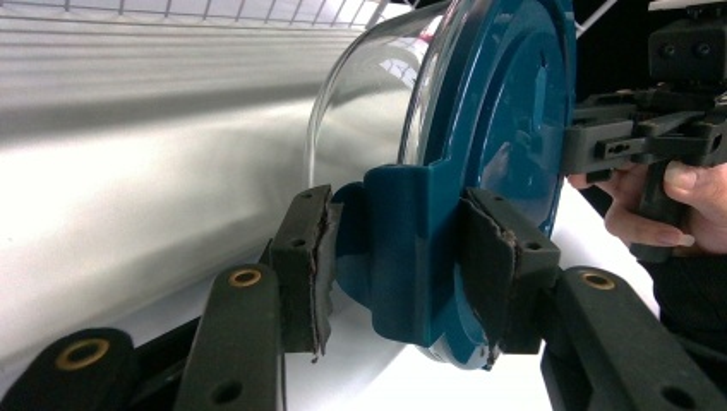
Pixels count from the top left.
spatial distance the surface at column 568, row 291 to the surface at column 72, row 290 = 15.0 cm.
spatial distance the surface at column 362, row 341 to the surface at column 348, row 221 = 11.4 cm.
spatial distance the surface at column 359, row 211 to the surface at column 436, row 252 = 2.3 cm.
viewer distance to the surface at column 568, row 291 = 6.4 cm.
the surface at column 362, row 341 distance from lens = 19.3 cm.
